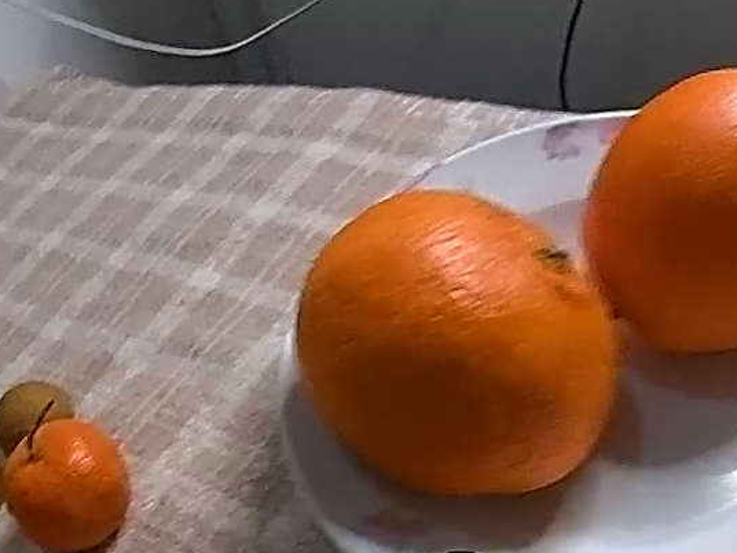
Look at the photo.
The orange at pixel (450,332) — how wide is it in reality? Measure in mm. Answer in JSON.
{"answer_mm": 69}

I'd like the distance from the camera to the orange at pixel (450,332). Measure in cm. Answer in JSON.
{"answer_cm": 16.3}

